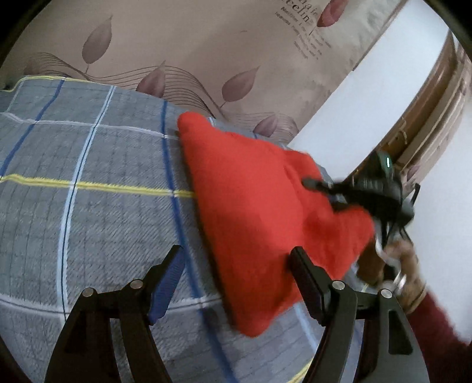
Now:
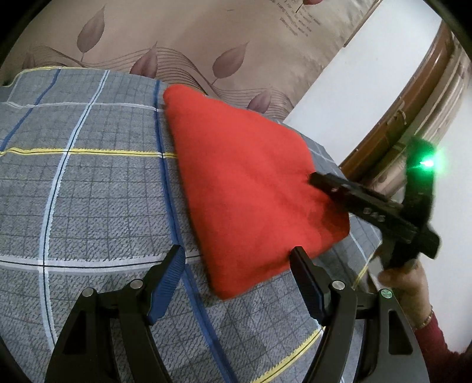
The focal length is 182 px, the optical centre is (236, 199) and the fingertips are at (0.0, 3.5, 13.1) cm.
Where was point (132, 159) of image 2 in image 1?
[144, 198]
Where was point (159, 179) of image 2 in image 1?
[172, 222]
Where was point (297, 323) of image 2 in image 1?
[297, 351]
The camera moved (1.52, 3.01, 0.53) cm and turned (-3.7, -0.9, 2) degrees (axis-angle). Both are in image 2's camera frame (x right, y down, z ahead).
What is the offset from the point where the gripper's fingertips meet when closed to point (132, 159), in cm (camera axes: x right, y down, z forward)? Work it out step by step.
Same point in image 1: (144, 198)
Lens distortion: too large to triangulate
Depth by eye ≈ 15.2 cm
Right of the camera ≈ -9.9 cm
Down from the camera ≈ -3.8 cm
From the fingertips = (right, down, depth) - fingertips = (-9.9, -3.8, 15.2) - (0.0, 3.5, 13.1) = (-9.9, -7.3, 2.1) cm
Between the fingers? no
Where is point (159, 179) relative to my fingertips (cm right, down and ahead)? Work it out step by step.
Same point in image 1: (172, 222)
Lens distortion: too large to triangulate
Depth by eye ≈ 15.5 cm
Right of the camera ≈ -7.0 cm
Down from the camera ≈ -1.8 cm
From the fingertips = (right, down, depth) - fingertips = (-7.0, -1.8, 15.5) - (0.0, 3.5, 13.1) = (-7.0, -5.3, 2.4) cm
Between the fingers? no
